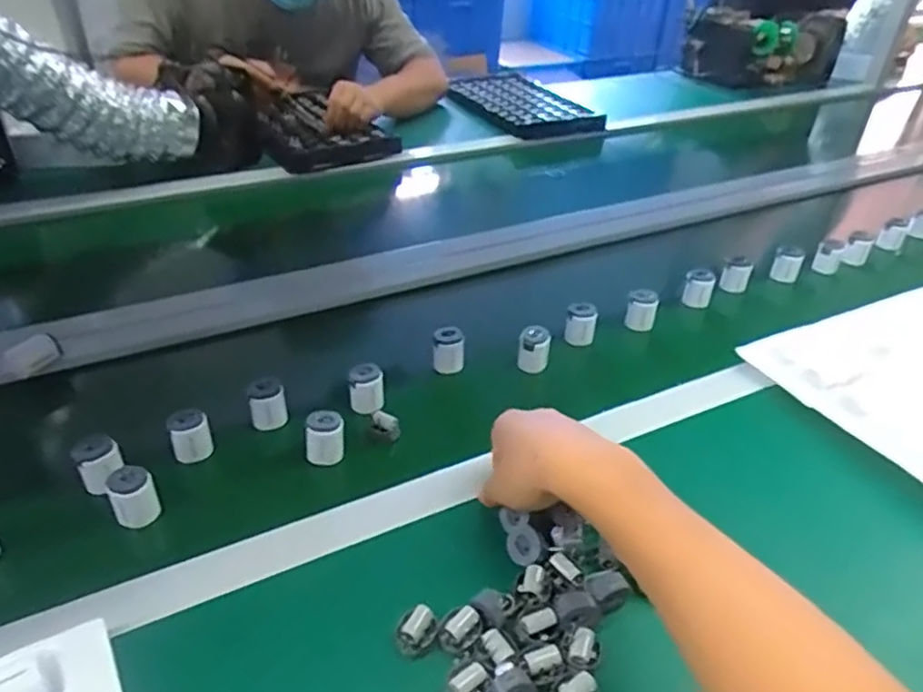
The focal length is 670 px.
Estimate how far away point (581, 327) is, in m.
0.727
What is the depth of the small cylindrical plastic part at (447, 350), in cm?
69.4
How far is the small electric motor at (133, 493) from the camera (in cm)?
52.0
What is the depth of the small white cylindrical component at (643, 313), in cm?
77.0
